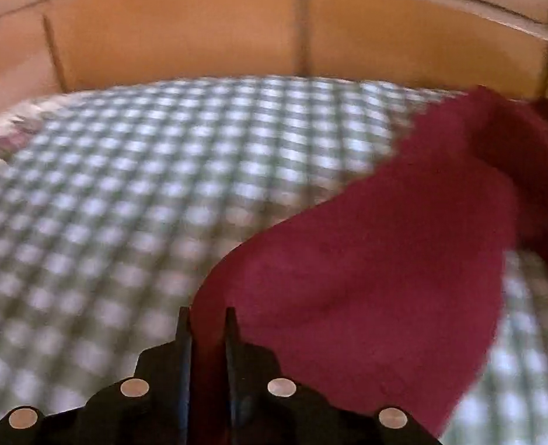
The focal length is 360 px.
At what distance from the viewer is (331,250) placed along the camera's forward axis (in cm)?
17.8

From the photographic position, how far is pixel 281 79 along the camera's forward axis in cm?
42.8

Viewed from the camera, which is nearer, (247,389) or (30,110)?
(247,389)

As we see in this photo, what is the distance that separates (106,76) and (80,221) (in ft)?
1.238

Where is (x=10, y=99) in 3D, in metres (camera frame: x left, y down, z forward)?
(0.497, -0.249, 0.530)

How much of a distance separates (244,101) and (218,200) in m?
0.168

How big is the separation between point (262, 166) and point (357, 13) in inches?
11.70

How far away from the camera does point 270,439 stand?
66 millimetres

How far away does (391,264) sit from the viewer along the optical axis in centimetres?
17.7

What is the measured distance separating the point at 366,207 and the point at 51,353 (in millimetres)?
196

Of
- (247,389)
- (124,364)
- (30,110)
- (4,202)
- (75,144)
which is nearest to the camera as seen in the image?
(247,389)

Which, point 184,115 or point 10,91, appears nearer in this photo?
point 184,115

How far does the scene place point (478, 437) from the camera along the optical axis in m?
0.135

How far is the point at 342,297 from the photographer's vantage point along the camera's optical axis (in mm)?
158

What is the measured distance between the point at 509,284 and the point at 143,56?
1.756 feet

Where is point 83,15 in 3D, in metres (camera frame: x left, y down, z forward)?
(0.275, -0.327, 0.431)

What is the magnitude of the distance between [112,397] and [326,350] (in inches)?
3.64

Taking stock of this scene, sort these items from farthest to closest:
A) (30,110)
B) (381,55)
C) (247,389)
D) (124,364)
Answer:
(381,55) > (30,110) > (124,364) > (247,389)

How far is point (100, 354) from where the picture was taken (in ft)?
0.534

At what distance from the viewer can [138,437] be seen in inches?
2.40

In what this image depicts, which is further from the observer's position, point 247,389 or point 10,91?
point 10,91

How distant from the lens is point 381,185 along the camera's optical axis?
0.225m

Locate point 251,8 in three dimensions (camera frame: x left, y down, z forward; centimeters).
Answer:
(1.9, -29.1, 42.9)
